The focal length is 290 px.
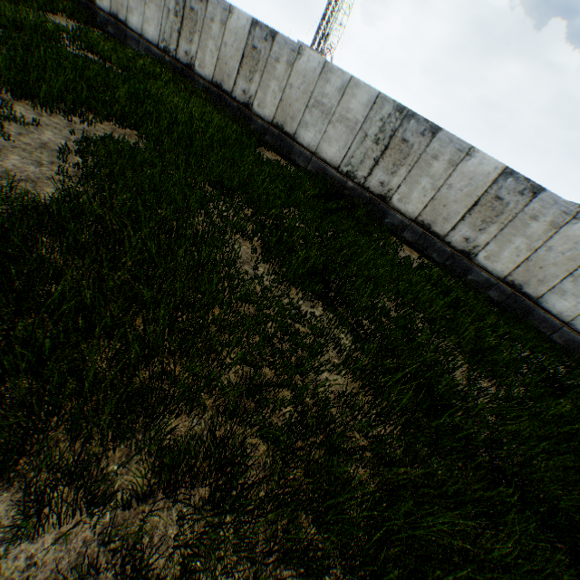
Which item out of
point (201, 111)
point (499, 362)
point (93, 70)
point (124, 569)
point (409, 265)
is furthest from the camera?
point (201, 111)

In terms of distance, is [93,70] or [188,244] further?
[93,70]

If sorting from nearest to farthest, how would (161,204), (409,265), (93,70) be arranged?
(161,204)
(409,265)
(93,70)

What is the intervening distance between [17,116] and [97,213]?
3282 millimetres

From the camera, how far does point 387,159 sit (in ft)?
35.5

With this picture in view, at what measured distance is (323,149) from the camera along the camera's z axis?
38.9ft

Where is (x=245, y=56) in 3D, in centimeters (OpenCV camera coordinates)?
(-188, -977, 1214)

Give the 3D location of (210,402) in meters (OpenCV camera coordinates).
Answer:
(-0.89, 1.27, 3.25)

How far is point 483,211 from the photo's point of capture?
9922 mm

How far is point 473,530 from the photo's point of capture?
3.15m

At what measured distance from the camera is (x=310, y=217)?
8398 mm

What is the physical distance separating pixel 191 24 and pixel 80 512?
17.3 meters

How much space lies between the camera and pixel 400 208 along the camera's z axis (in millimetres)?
11172

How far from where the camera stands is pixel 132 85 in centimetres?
993

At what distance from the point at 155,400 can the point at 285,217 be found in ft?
16.8

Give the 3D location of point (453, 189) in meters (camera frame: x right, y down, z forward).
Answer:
(5.72, -3.50, 10.13)

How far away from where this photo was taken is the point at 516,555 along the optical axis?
322 cm

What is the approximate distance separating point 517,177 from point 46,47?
15.3 m

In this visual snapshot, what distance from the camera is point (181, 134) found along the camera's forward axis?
8734 mm

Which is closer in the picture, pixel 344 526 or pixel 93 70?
pixel 344 526

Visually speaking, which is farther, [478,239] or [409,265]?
[478,239]

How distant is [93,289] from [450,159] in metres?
11.1

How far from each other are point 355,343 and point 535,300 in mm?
8862
